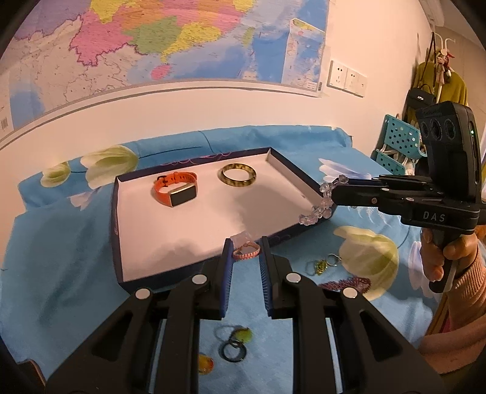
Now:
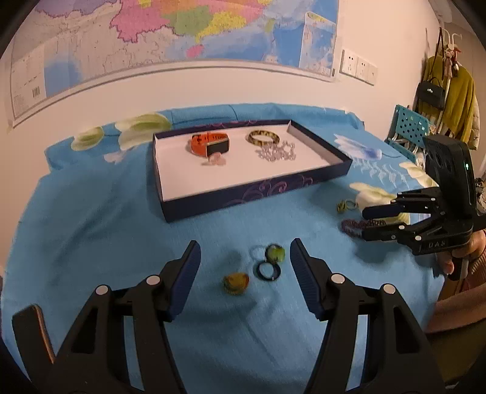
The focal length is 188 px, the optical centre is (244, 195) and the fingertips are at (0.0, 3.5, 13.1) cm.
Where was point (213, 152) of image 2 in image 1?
[179, 201]
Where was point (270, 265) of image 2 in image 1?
[236, 346]
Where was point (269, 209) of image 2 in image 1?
[238, 280]
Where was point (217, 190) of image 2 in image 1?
[178, 268]
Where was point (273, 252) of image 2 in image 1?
[239, 335]
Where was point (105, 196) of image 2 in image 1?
[72, 255]
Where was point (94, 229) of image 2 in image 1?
[65, 296]
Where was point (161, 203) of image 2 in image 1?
[120, 283]
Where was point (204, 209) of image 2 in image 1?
[166, 283]
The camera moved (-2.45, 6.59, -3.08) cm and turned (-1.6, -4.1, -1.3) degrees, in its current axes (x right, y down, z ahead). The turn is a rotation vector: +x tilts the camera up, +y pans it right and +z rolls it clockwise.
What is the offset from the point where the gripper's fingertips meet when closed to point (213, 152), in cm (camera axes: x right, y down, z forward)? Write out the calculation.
Match in image 1: (179, 201)
Lens distortion: small
Without the rotation = (179, 201) rotated by (1.6, 4.1, 1.3) degrees = (194, 194)
Disparity in y = 194 − 152 = 42 px
Pixels from centre = 194 − 195 = -1 px
Depth = (focal length × move down − pixels from centre × move ahead) / disparity = (188 × 6.59 − (-1) × (-3.08)) / 42 = (1238.92 − 3.08) / 42 = 1235.84 / 42 = 29.4 cm
Right of the camera ≈ -4.9 cm
Down from the camera ≈ -6.9 cm
From the fingertips = (right, down, depth) − fingertips = (-4.9, -6.9, 29.4) − (0.0, 3.5, 13.1) = (-4.9, -10.4, 16.3) cm
Would closing now pinch that exact spot? no
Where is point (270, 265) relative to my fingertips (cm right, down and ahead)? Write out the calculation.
Match in image 1: (236, 346)
Lens distortion: too large to triangulate
Depth ≈ 16.2 cm
Right of the camera ≈ 2.4 cm
Down from the camera ≈ 6.4 cm
From the fingertips = (right, down, depth) − fingertips = (2.4, 6.4, 16.2) − (0.0, 3.5, 13.1) = (2.4, 2.9, 3.1) cm
Would closing now pinch that exact spot? no
